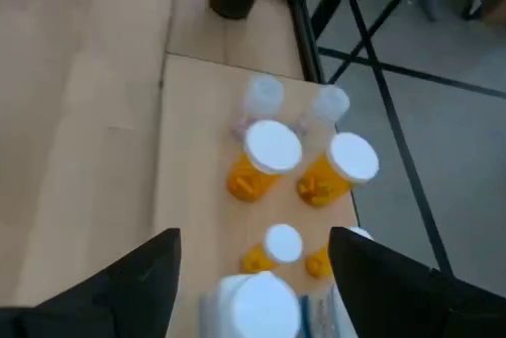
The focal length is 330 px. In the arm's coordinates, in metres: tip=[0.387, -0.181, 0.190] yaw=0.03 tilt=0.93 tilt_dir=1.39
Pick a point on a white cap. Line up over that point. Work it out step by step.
White cap: pixel (254, 304)
Where the gripper would land: (169, 323)
Error right in the picture ≈ 0.025 m
Error up in the picture ≈ -0.007 m, after correcting for the viewing angle (in raw pixels, the point is above the landing spot)
Picture right, in the arm's axes = (cos(yaw), sin(yaw)) = (cos(0.03), sin(0.03)) = (1.000, 0.030)
Picture up, in the arm's axes = (-sin(yaw), cos(yaw)) = (-0.030, 1.000)
Move = error right × picture right + error up × picture up = 0.025 × (1.000, 0.030) + (-0.007) × (-0.030, 1.000) = (0.025, -0.006) m
Target = tip + move = (0.387, -0.181) + (0.025, -0.006) = (0.412, -0.187) m
Length of the move = √(0.025² + (-0.006)²) = 0.026 m
Lined up already (within 0.02 m)? 0.026 ≥ 0.02, so no
